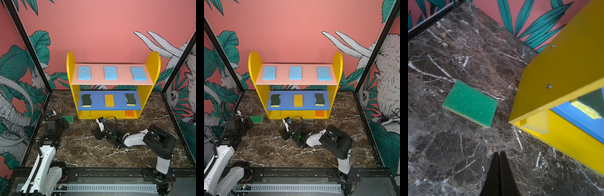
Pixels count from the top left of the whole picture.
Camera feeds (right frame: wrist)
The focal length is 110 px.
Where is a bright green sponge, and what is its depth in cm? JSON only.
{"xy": [470, 102], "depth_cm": 25.5}
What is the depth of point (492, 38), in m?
0.406
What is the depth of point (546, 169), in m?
0.294
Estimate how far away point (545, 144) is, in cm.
32.4
